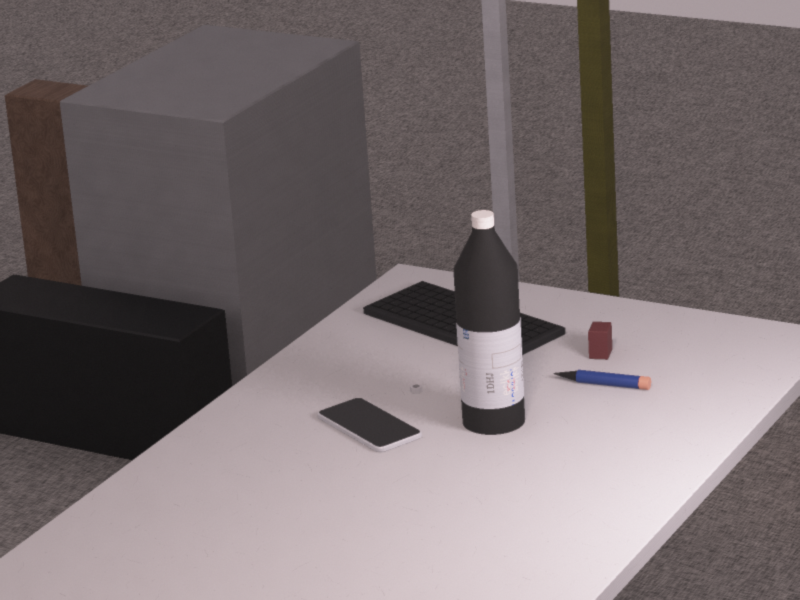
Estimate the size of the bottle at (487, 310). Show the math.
True size ≈ 31.8 cm
Edges: (482, 210), (494, 434)
Size in pixels = √((494 − 482)² + (434 − 210)²) = 224 px
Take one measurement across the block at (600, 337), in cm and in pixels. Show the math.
True size ≈ 5.4 cm
Edges: (600, 322), (600, 359)
Size in pixels = 359 − 322 = 37 px
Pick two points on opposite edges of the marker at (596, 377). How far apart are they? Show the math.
True size ≈ 14.5 cm
Edges: (554, 373), (650, 383)
Size in pixels = √((650 − 554)² + (383 − 373)²) = 97 px
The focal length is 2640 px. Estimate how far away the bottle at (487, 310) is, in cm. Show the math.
Distance = focal length × true size ÷ size in pixels = 2640 × 31.8 ÷ 224 = 374.8 cm
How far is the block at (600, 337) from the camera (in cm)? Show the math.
Distance = focal length × true size ÷ size in pixels = 2640 × 5.4 ÷ 37 = 385.3 cm
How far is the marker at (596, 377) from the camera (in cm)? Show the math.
Distance = focal length × true size ÷ size in pixels = 2640 × 14.5 ÷ 97 = 394.6 cm
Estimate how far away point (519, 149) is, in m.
7.478
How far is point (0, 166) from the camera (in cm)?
762.5
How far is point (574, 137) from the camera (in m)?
7.541
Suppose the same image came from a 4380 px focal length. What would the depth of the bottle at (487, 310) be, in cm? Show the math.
Distance = focal length × true size ÷ size in pixels = 4380 × 31.8 ÷ 224 = 621.8 cm
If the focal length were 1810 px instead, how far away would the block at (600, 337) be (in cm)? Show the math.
Distance = focal length × true size ÷ size in pixels = 1810 × 5.4 ÷ 37 = 264.2 cm
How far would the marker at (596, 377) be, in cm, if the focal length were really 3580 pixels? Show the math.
Distance = focal length × true size ÷ size in pixels = 3580 × 14.5 ÷ 97 = 535.2 cm
